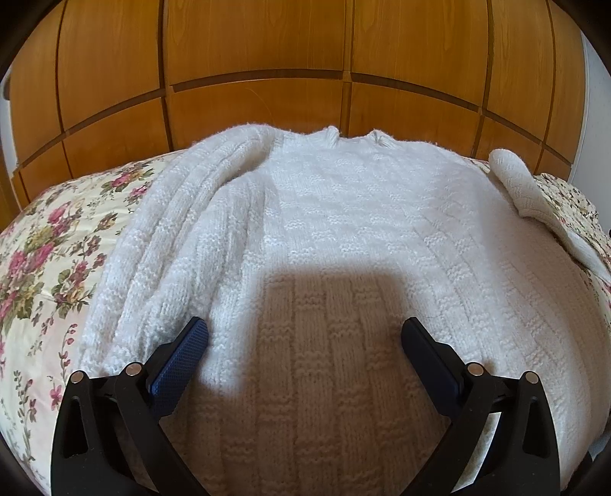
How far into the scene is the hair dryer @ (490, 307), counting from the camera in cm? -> I'd need a view that shows the hair dryer, and this one doesn't.
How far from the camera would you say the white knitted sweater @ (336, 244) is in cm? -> 15.7 cm
